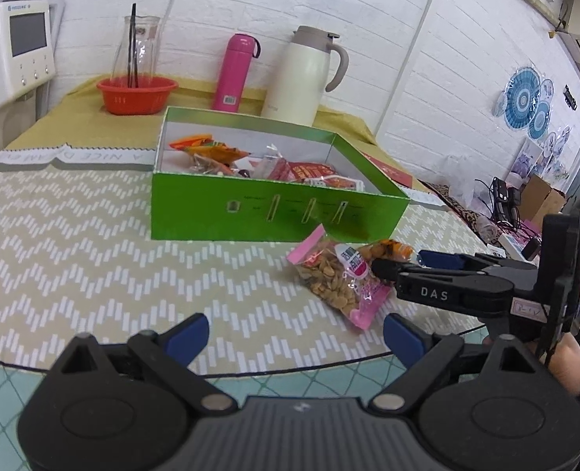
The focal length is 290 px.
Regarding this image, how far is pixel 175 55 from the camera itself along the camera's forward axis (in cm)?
57.0

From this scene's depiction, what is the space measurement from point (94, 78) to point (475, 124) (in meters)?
1.27

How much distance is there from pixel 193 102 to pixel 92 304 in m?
0.59

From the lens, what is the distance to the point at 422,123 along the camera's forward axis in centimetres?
86.8

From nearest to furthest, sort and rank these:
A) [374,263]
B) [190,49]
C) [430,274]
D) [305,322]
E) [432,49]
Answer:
[430,274], [305,322], [374,263], [190,49], [432,49]

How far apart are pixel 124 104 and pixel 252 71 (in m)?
0.33

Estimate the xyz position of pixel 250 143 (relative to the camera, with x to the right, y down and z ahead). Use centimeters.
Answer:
(-6.1, -14.2, 43.2)

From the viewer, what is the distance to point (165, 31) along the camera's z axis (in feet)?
1.72

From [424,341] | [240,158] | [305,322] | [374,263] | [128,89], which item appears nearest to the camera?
[424,341]

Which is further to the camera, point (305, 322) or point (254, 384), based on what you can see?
point (305, 322)

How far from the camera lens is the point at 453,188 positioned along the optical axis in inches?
36.13

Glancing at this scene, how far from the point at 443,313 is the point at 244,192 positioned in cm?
24.2

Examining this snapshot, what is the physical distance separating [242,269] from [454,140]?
1.03 metres

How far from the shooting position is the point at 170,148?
0.40m

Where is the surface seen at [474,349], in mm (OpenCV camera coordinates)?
(61, 38, 78)

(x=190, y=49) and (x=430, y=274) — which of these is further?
(x=190, y=49)

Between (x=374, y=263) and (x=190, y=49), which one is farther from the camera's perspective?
(x=190, y=49)

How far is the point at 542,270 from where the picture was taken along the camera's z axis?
0.14 metres

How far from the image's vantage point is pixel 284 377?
0.18m

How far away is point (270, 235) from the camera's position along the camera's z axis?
29.0cm

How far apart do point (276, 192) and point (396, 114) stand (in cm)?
74.8

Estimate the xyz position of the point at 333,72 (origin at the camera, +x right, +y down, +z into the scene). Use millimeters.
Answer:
(112, -447, 707)

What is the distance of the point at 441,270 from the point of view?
0.639ft
